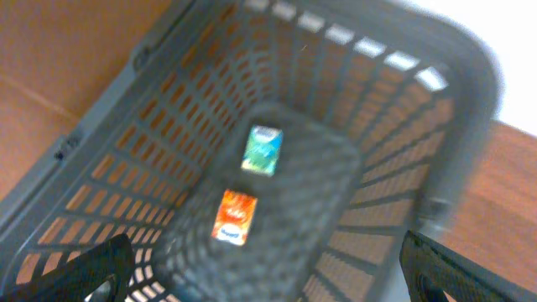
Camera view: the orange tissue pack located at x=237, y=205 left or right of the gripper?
left

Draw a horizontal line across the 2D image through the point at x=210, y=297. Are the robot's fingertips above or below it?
above

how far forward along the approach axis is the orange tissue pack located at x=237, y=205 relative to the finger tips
27.4 cm

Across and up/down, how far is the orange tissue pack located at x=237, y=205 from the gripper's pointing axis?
4.9 cm to the left, 19.1 cm down

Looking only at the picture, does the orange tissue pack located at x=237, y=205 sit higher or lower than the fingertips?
higher

